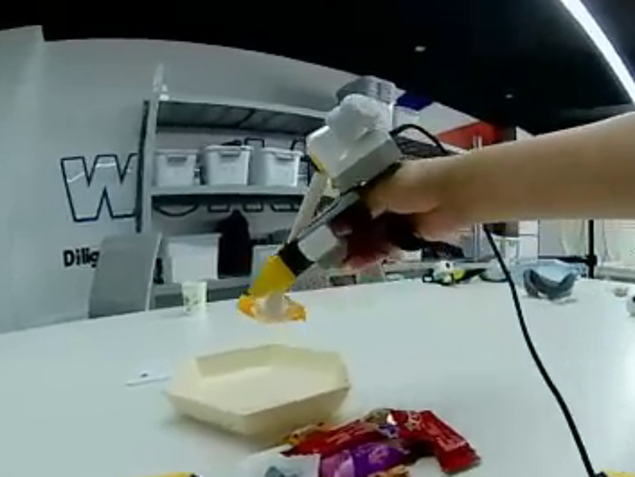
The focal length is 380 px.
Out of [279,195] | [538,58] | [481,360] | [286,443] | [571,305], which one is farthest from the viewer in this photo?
[538,58]

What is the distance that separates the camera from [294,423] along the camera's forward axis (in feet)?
1.04

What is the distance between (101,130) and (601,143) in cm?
295.6

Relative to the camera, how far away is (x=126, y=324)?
0.84 meters

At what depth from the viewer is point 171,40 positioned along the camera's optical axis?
271.5cm

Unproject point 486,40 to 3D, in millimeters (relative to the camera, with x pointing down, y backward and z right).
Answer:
(-2031, -3116, 1501)

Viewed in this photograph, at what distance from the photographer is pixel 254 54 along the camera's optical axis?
3.06m

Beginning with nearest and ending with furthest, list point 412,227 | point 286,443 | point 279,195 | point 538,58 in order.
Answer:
point 286,443, point 412,227, point 279,195, point 538,58

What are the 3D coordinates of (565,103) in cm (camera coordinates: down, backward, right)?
(-197.3, -404.4, 310.3)

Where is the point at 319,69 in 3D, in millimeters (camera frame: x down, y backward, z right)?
(-1616, -3387, -46)

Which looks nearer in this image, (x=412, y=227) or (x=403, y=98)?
(x=412, y=227)

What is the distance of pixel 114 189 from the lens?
2.46 m

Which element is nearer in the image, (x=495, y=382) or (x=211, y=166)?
(x=495, y=382)

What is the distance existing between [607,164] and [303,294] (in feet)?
3.56

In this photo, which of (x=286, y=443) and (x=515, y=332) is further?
(x=515, y=332)

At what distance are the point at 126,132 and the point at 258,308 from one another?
2721 mm

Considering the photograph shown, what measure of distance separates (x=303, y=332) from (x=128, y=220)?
7.433ft

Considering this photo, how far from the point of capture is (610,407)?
0.920 feet

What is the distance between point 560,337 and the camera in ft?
1.86

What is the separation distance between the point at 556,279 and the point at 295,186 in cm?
181.1

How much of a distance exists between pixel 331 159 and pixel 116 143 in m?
2.72

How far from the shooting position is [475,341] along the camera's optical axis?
1.910ft

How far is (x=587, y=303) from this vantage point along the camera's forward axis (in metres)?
0.88
